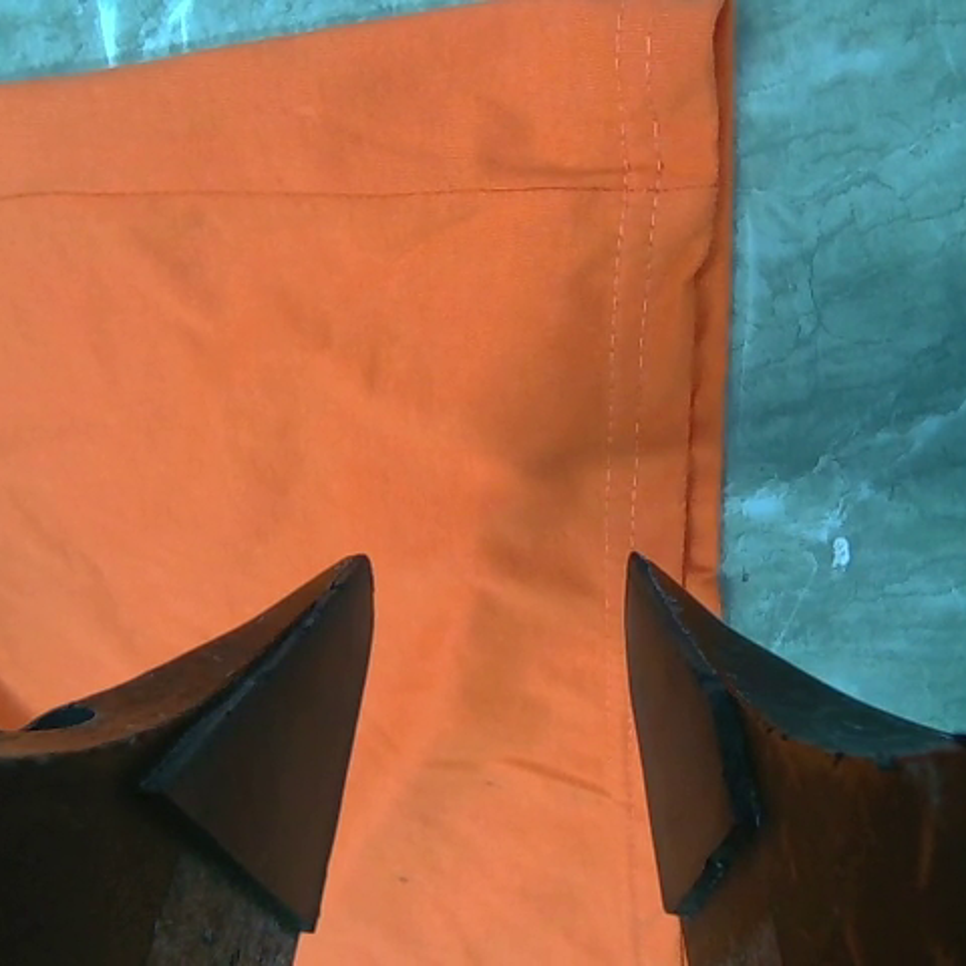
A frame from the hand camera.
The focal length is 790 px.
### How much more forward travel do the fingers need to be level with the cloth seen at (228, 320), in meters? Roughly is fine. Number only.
0.07

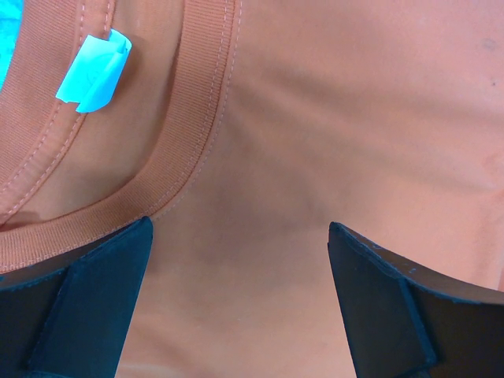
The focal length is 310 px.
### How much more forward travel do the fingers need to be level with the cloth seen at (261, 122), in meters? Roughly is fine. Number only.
0.04

